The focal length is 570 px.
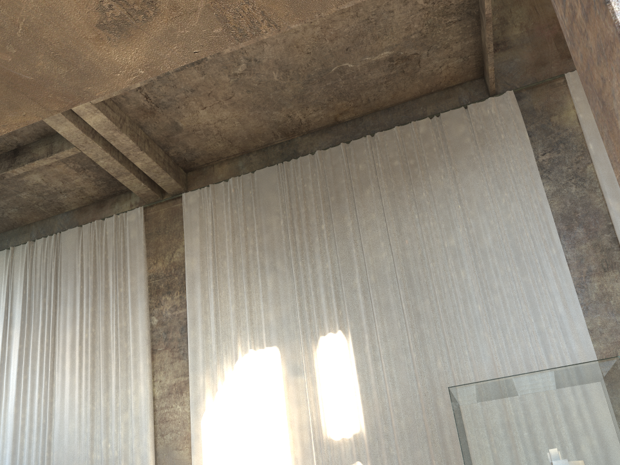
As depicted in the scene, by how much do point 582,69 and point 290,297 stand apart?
930 centimetres

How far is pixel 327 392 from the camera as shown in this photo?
10547mm

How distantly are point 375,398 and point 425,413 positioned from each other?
97 centimetres

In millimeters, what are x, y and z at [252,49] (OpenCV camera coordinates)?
(-1076, -3386, 11135)

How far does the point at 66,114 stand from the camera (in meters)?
11.3

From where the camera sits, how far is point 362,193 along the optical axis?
39.9 feet

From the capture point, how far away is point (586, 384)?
51958 mm

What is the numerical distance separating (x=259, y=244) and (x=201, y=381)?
10.5ft

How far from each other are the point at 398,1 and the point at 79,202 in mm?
9185

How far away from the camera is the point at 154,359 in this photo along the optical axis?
1233 cm

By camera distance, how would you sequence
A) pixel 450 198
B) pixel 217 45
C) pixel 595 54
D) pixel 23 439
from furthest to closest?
pixel 23 439, pixel 450 198, pixel 217 45, pixel 595 54

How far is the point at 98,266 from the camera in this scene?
13.8 m

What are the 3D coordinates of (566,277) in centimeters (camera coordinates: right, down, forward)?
(456, 80, 1008)

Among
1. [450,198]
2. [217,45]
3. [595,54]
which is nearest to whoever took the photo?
[595,54]

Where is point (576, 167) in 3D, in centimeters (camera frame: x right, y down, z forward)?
(507, -122, 1104)

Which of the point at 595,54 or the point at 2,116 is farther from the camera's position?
the point at 2,116

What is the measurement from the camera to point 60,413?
40.5 ft

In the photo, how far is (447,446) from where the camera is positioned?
9.47 meters

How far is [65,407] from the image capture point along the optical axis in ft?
40.6

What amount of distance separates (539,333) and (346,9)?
667 centimetres

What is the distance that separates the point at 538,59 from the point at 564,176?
9.17 ft

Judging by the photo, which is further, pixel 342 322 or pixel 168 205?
pixel 168 205

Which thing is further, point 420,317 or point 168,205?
point 168,205
